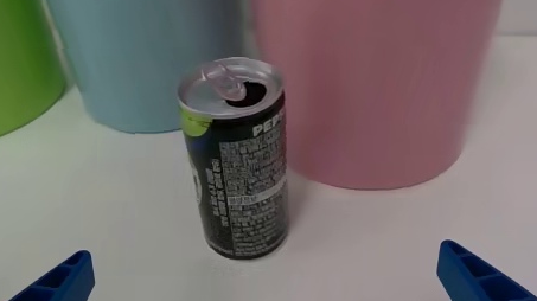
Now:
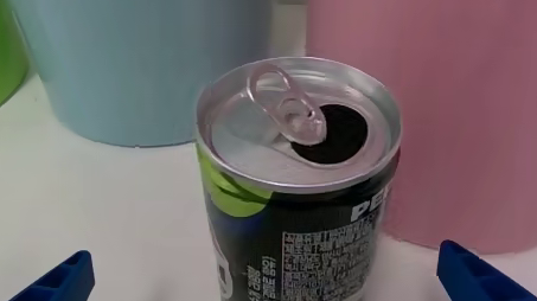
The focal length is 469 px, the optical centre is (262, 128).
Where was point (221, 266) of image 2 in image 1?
[194, 175]
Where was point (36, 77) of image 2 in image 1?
[74, 88]
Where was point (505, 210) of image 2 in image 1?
[382, 155]
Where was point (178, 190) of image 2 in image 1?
[175, 158]
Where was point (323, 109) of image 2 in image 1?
[244, 83]
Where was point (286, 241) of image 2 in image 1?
[221, 147]
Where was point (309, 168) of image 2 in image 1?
[231, 109]
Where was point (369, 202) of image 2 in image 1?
[262, 125]
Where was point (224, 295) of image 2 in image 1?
[198, 200]
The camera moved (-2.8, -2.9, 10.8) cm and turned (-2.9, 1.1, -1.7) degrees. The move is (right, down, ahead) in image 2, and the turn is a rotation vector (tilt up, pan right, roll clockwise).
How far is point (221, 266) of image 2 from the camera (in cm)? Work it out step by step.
Same point in image 1: (194, 175)
Lens distortion: small
Without the rotation = (194, 175) rotated by (2.9, -1.1, 1.7) degrees = (184, 149)
Parallax in y = 149 − 266 = -117 px
Pixels from centre = 149 − 128 = 21 px
Depth = (focal length × move down − pixels from centre × move ahead) ÷ parallax = (469 × (-2.9) − 21 × 10.8) ÷ (-117) = (-1360.1 − 226.8) ÷ (-117) = -1586.9 ÷ (-117) = 13.6 cm
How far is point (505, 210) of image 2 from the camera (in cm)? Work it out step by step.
Same point in image 1: (382, 155)
Lens distortion: small
Without the rotation = (382, 155) rotated by (2.9, -1.1, 1.7) degrees = (372, 135)
Parallax in x = 372 − 505 = -133 px
Pixels from centre = 372 − 262 = 110 px
Depth = (focal length × move right − pixels from centre × move ahead) ÷ parallax = (469 × (-2.8) − 110 × 10.8) ÷ (-133) = (-1313.2 − 1188) ÷ (-133) = -2501.2 ÷ (-133) = 18.8 cm
